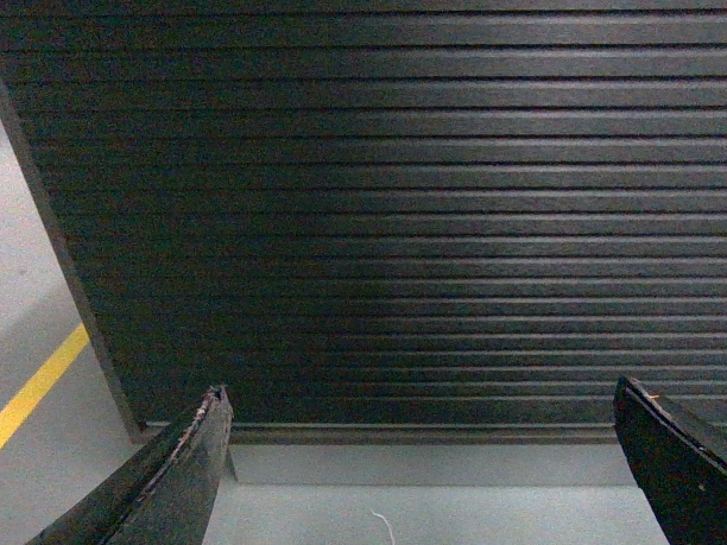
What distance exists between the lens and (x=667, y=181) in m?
0.420

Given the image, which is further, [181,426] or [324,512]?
[324,512]

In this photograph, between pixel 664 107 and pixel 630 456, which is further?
pixel 664 107

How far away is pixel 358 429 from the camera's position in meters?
0.599

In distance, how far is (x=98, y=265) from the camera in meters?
0.481

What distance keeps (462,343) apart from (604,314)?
150mm

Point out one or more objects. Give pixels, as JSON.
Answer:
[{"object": "white string", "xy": [392, 538]}]

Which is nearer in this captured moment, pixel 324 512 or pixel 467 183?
pixel 467 183

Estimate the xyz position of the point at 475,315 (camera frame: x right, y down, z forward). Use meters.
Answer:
(0.117, 0.045, 0.494)

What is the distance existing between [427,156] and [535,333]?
229mm

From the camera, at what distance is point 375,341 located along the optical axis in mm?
513

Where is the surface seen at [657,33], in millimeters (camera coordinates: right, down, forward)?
(228, -186, 367)

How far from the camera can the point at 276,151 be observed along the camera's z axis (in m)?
0.416

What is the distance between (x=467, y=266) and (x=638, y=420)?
379mm

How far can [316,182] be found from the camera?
0.427m

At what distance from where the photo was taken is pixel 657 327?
500 millimetres

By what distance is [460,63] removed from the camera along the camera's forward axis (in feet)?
1.237

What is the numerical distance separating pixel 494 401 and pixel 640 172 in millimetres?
301
